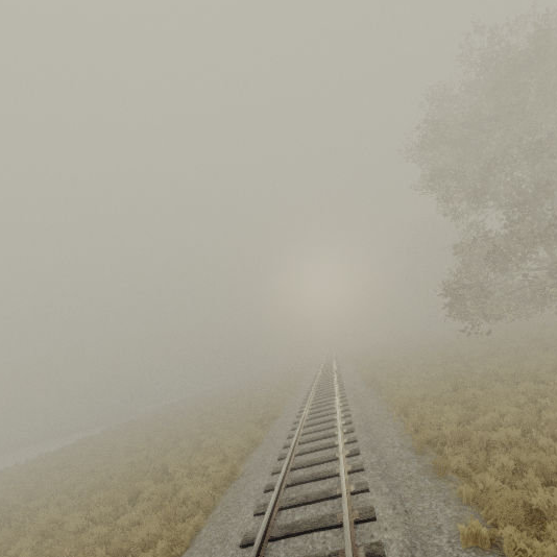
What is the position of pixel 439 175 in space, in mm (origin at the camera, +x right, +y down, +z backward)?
(8697, -5409, -18352)

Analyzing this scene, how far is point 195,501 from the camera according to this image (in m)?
9.25

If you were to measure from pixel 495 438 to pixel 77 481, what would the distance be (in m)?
17.8

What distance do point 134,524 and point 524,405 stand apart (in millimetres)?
12590

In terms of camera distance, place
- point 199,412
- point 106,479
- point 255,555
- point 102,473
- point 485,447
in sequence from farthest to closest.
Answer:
1. point 199,412
2. point 102,473
3. point 106,479
4. point 485,447
5. point 255,555

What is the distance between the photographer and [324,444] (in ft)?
33.0

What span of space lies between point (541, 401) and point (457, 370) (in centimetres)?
730

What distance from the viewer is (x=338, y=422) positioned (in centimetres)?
1148

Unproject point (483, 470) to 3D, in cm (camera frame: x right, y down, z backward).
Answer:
(466, 441, -731)

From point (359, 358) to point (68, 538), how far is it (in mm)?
33023

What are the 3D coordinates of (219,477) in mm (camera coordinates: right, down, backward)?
(-1873, 6400, -10277)

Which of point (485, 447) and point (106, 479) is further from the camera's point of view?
point (106, 479)

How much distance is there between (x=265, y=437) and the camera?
14364mm

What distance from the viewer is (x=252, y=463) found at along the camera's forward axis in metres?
10.8

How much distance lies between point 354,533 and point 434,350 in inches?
994

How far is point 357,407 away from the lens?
14.3 m

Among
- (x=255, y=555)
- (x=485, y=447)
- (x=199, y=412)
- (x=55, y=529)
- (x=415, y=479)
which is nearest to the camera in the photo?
(x=255, y=555)

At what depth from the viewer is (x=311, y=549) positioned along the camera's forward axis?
16.9 ft

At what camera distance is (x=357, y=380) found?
905 inches

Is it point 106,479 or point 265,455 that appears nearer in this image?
point 265,455

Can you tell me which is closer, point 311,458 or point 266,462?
point 311,458

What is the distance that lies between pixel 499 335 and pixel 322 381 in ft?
47.3
